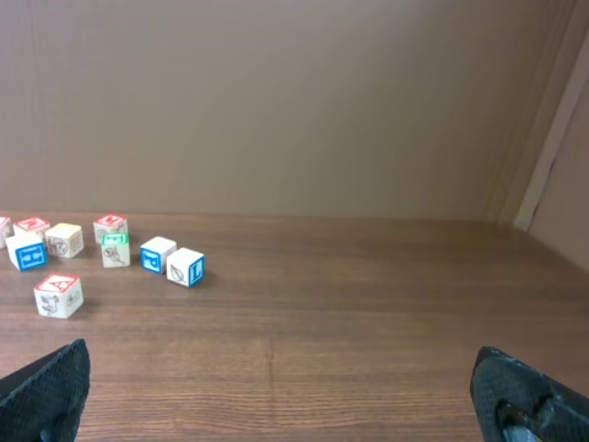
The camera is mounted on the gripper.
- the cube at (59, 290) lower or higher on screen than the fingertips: higher
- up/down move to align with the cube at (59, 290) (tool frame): 5.7 in down
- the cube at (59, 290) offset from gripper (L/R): 8.3 in left
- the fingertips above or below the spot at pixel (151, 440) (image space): above
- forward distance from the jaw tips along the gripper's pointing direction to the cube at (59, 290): 9.4 in
